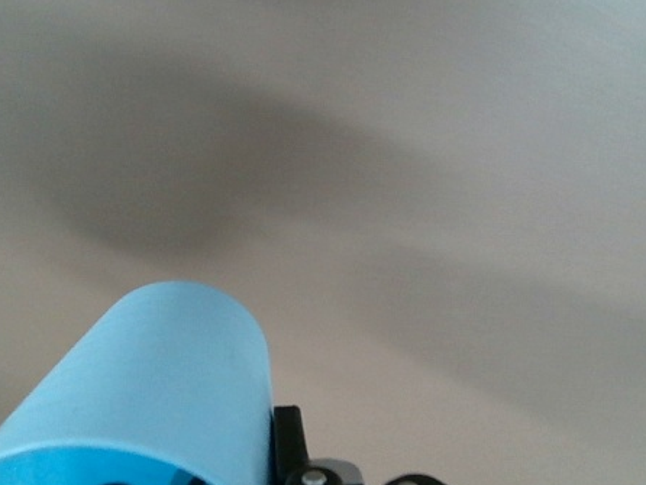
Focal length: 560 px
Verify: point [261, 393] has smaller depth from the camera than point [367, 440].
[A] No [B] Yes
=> B
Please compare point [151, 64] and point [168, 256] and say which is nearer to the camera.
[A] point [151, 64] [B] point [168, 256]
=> A
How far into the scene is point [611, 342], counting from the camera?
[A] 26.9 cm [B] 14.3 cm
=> A
